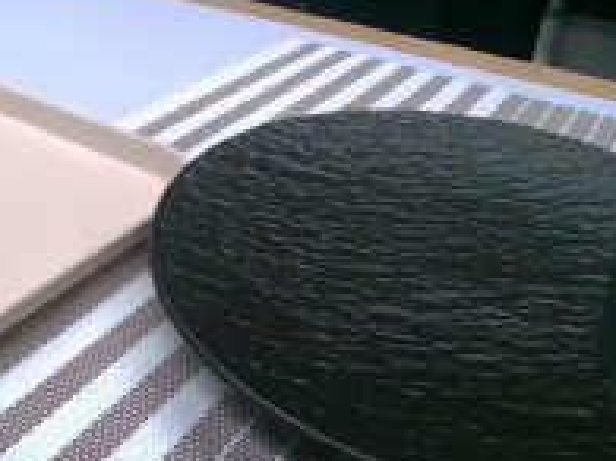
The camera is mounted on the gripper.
In three-dimensional space, how far apart are the black textured plate at pixel 424,282 and the spot at pixel 314,121? Answer in a sentence. distance from the black textured plate at pixel 424,282 to the spot at pixel 314,121 is roughly 10 cm
In three-dimensional space, how far apart are the spot at pixel 197,446 and the spot at pixel 52,361? Answer in a sentence. distance from the spot at pixel 197,446 to the spot at pixel 52,361 is roughly 5 cm
In three-dimensional space, how far apart are the spot at pixel 203,257 and the spot at pixel 30,292? Answer in a sentence. distance from the spot at pixel 203,257 to the spot at pixel 30,292 is roughly 6 cm
In three-dimensional space, how far apart are the spot at pixel 74,14 and the spot at pixel 295,209? Answer in a sentence. distance from the spot at pixel 74,14 to the spot at pixel 295,209 is roughly 32 cm
Which object has the greater depth, the spot at pixel 314,121 or the spot at pixel 197,446? Answer in a sentence. Between the spot at pixel 314,121 and the spot at pixel 197,446, the greater distance from the camera belongs to the spot at pixel 314,121.
How far is the black textured plate at pixel 424,282 from where the picture was taken? Answer in a sentence. Measured from the camera, the black textured plate at pixel 424,282 is 24 cm away.
